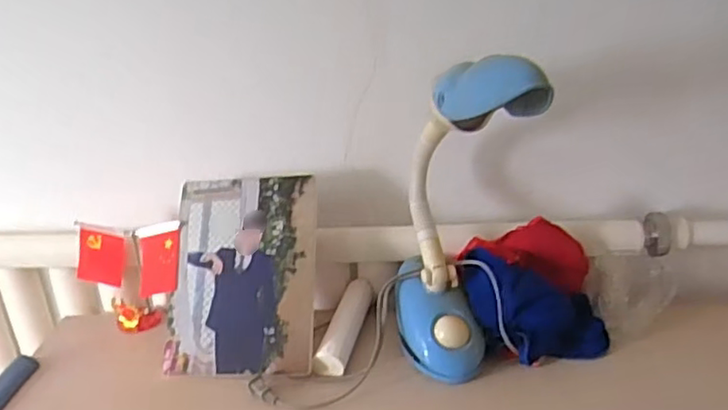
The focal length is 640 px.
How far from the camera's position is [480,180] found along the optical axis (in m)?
0.86

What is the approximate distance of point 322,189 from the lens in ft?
2.81

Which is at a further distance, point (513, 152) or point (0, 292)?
point (0, 292)

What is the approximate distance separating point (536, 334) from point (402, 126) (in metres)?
0.32

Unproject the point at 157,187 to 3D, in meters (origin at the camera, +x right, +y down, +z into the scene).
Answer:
(-0.309, -0.026, 0.957)

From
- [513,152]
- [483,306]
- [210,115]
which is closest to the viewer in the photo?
[483,306]

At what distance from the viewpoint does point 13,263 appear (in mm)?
907

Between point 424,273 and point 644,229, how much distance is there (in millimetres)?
295

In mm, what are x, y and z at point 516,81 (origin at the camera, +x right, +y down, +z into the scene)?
(133, -108, 557)

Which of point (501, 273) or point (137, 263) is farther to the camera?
point (137, 263)

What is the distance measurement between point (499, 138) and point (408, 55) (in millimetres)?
160

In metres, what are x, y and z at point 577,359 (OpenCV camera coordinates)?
(0.258, 0.187, 0.773)

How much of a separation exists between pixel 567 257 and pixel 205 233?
17.88 inches

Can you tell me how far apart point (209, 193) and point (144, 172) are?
7.25 inches

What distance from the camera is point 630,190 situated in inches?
31.85

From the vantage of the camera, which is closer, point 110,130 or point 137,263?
point 137,263

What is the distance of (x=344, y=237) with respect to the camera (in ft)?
2.75

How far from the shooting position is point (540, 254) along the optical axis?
788 millimetres

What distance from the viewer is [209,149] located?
940 millimetres

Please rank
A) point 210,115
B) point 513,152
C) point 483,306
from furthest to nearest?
point 210,115, point 513,152, point 483,306

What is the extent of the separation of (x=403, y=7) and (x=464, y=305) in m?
0.38

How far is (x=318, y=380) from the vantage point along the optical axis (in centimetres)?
74.3

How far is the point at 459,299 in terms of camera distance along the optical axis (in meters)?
0.77
